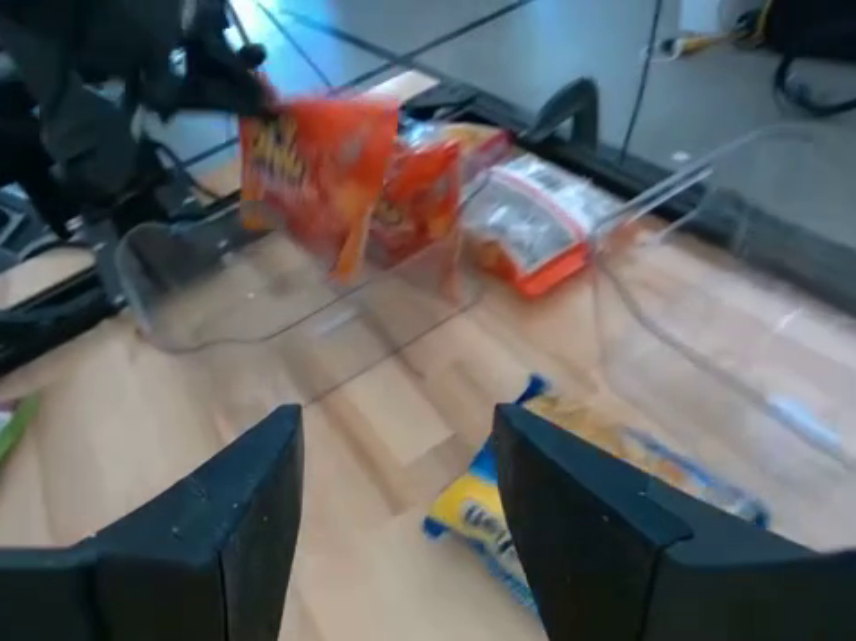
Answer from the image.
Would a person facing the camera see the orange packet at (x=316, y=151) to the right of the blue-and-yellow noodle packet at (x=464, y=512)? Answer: yes
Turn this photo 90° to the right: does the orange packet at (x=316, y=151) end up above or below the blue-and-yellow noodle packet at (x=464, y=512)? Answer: above
